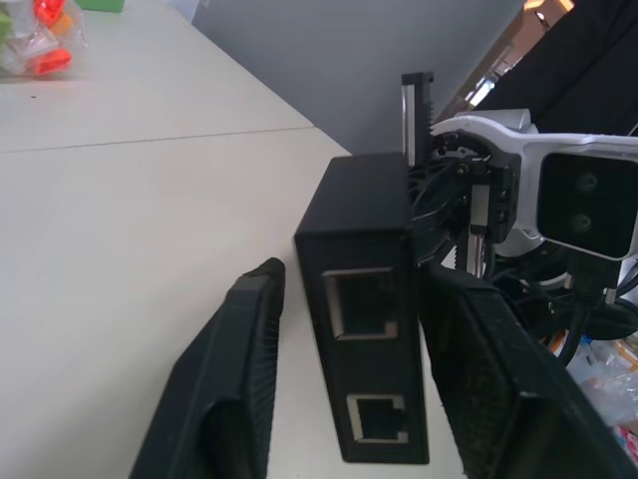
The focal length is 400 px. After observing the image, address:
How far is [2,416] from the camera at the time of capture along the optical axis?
0.528ft

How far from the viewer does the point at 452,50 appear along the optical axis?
2.735 ft

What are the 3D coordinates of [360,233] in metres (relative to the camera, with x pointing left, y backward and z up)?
(-0.009, -0.084, 0.002)

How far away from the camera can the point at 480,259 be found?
184 mm

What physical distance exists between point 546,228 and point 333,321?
0.134m

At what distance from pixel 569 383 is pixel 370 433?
0.170 feet

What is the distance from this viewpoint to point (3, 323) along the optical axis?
0.188m

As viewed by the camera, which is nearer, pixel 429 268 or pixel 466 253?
pixel 429 268

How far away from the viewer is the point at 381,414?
9.6 centimetres

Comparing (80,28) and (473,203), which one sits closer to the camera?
(473,203)

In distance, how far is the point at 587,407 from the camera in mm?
64

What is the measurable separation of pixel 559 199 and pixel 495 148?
0.112 feet

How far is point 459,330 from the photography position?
0.265ft

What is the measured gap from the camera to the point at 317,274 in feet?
0.297

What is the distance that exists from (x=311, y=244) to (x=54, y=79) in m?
0.422

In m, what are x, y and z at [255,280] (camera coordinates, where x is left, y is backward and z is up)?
(0.014, -0.089, -0.009)

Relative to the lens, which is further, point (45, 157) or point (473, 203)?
point (45, 157)

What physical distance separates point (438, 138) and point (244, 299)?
0.139m

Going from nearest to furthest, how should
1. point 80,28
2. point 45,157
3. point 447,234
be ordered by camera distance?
point 447,234, point 45,157, point 80,28

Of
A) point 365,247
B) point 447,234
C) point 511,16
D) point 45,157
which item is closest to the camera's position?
point 365,247

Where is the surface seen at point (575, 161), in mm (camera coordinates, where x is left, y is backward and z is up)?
(-102, -156, 32)

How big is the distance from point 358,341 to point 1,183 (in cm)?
27.2

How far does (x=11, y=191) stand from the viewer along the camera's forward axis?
24.8cm
